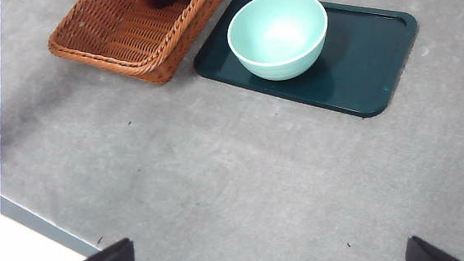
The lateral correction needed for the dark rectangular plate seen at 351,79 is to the right.
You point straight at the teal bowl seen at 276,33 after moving 0.01 m to the right and 0.05 m up.
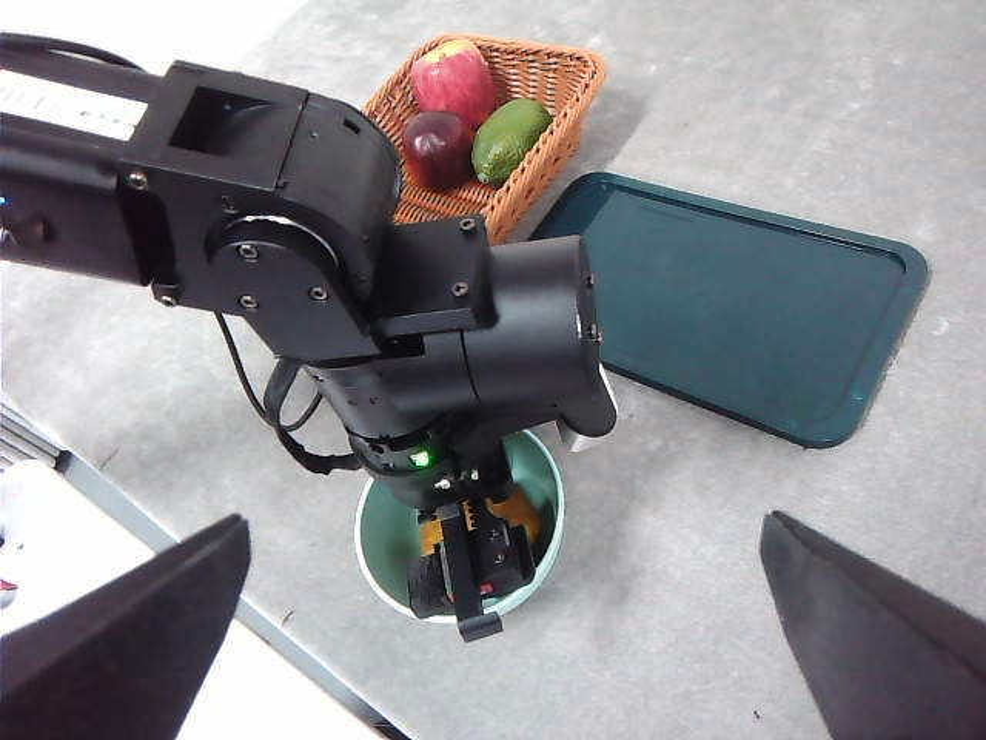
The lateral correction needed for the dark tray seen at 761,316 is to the right.
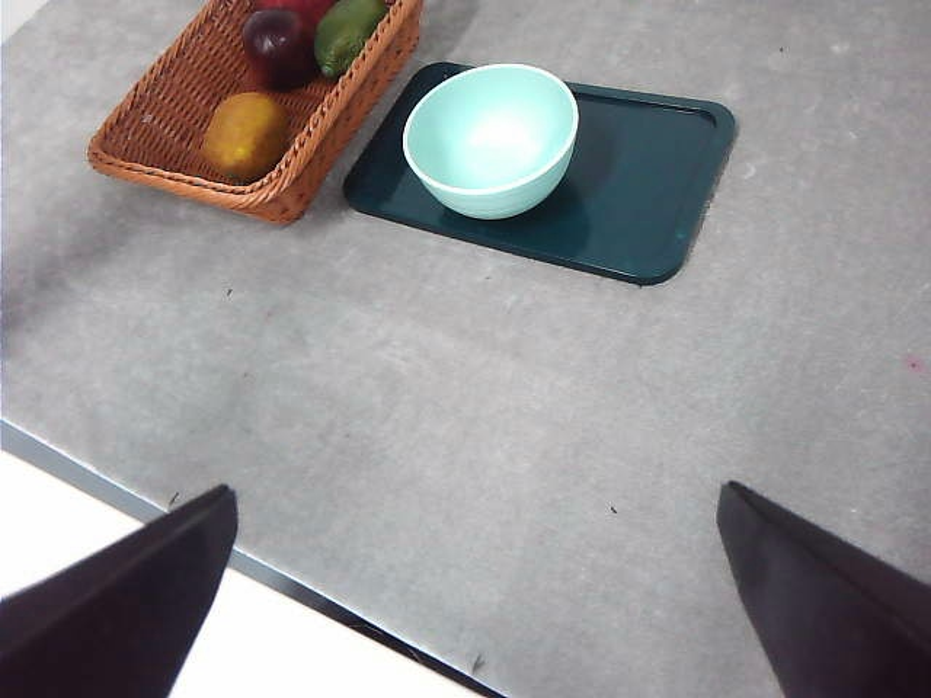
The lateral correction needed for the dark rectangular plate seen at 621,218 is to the right.
